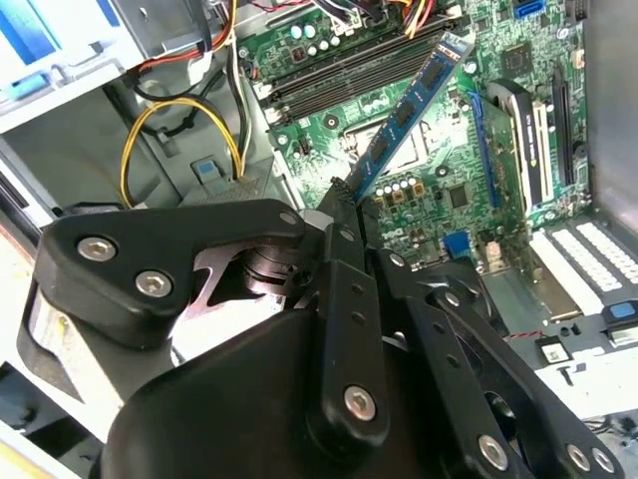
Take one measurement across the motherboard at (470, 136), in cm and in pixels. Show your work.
Real span ≈ 25.9 cm
Edges: (273, 140), (586, 135)
Span in the image = √((586 − 273)² + (140 − 135)²) = 313 px
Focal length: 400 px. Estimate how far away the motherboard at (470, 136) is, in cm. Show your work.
Distance = focal length × real span / span in the image = 400 × 25.9 / 313 = 33.1 cm
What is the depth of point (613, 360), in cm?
25.2
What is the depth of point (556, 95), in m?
0.301
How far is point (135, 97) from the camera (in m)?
0.320
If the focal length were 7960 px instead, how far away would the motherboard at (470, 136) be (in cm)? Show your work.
Distance = focal length × real span / span in the image = 7960 × 25.9 / 313 = 658.7 cm
